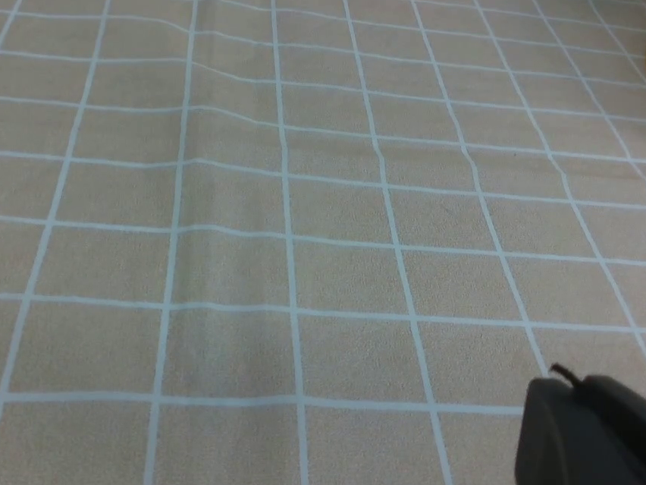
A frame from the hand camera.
Which is closer to where the photo was taken from, the spot at pixel (265, 33) or the spot at pixel (501, 461)? Reply in plain English.
Answer:
The spot at pixel (501, 461) is closer.
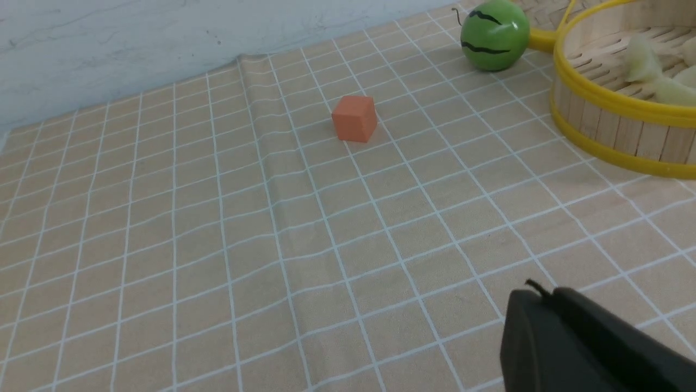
Which is closer to where the photo was taken from, the spot at pixel (595, 133) or the spot at pixel (667, 285)? Reply in plain English.
Answer:
The spot at pixel (667, 285) is closer.
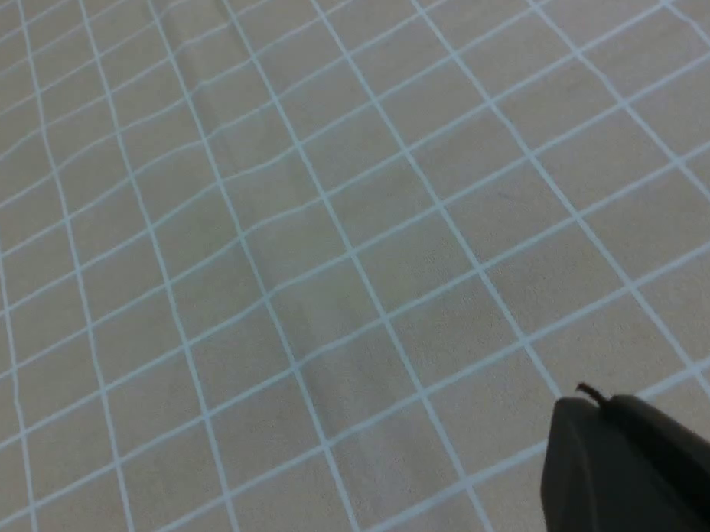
Which is closer to where the photo was taken from, the spot at pixel (219, 504) or the spot at pixel (382, 93)? Reply in plain English.
Answer:
The spot at pixel (219, 504) is closer.
